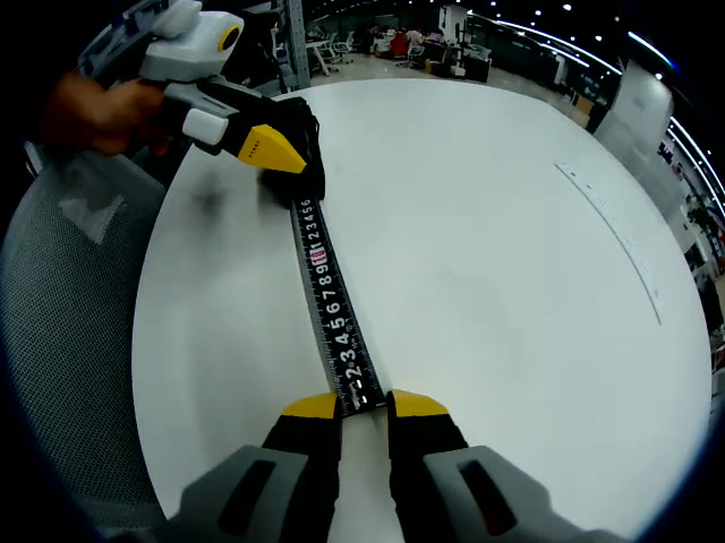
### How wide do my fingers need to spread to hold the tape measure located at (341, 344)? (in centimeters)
2.6

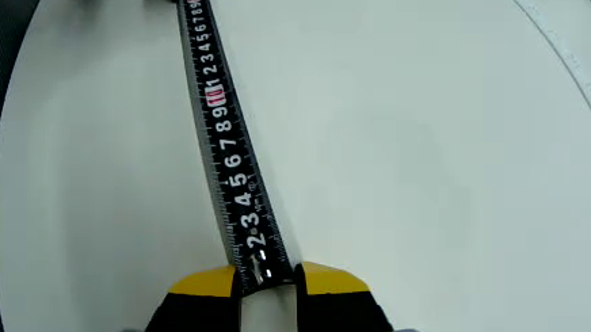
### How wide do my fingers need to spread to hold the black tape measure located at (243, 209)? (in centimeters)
2.5

